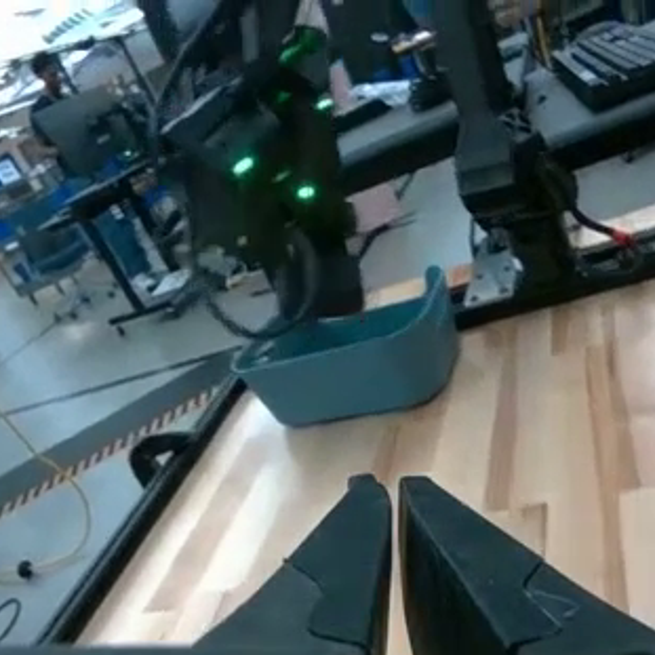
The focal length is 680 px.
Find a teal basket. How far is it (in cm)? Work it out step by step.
Pixel: (361, 365)
Edges: (265, 404), (453, 324)
Span in pixels = sqrt((453 - 265)^2 + (404 - 324)^2) = 204 px
Physical span: about 19.0 cm
Depth = focal length * physical span / span in pixels = 680 * 19.0 / 204 = 63.3 cm
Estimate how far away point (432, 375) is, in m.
0.594
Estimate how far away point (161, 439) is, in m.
0.709
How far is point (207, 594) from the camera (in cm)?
50.7
